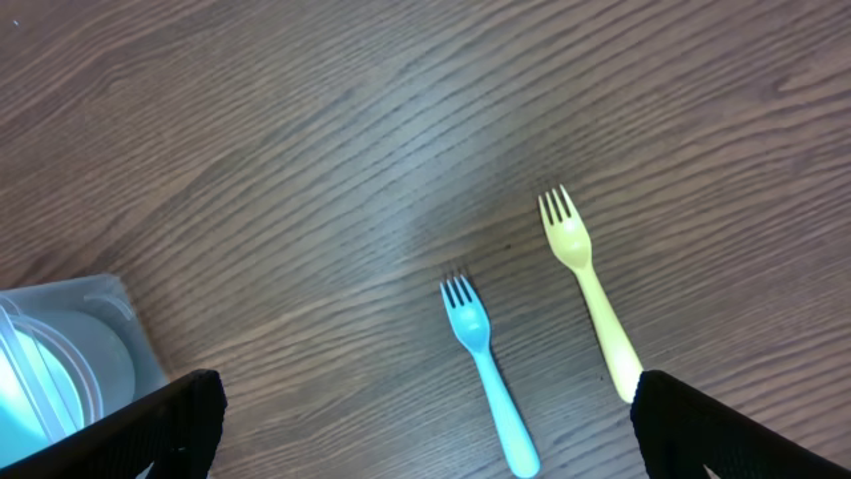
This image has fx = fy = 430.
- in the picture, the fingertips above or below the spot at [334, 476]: above
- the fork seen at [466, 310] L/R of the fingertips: right
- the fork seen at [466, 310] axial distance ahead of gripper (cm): 17.6
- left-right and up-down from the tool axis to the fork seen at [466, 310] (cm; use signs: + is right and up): (2.9, -9.6)
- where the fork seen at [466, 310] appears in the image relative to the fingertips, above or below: above
